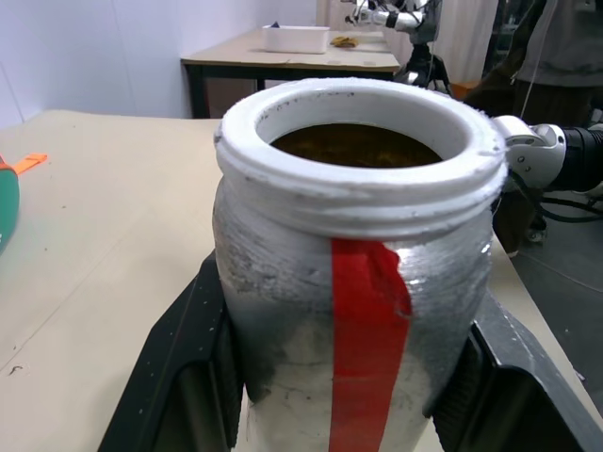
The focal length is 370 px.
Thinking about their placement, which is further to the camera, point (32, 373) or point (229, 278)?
point (32, 373)

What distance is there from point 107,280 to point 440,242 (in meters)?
0.333

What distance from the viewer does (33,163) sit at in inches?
20.62

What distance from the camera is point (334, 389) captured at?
60 millimetres

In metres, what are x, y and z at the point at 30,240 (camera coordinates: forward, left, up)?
(0.366, 0.270, -0.013)

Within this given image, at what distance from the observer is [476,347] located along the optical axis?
0.060 m

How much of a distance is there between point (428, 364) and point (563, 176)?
337mm

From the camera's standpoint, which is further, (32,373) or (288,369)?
(32,373)

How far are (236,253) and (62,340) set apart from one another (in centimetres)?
27.8

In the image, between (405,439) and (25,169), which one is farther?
(25,169)

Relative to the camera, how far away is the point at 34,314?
0.288m

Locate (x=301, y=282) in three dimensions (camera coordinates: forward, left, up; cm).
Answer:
(5.4, 0.0, -0.8)

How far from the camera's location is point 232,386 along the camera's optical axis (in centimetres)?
6.7

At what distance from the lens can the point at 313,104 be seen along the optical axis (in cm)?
6.7

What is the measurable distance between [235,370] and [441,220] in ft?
0.146

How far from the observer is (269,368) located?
6.3 cm

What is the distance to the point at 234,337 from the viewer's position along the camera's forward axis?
6.6cm

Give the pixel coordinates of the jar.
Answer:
(358, 312)
